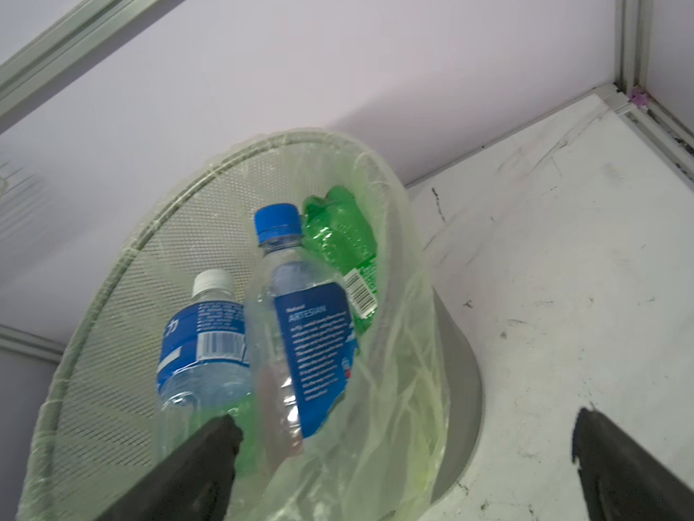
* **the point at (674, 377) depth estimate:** 29.8 cm.
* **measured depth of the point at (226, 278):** 31.6 cm.
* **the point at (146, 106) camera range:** 48.8 cm.
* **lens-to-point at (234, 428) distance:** 10.5 cm.
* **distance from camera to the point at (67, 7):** 39.9 cm.
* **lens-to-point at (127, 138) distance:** 52.3 cm.
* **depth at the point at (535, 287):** 40.2 cm.
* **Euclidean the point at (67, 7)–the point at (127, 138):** 15.2 cm.
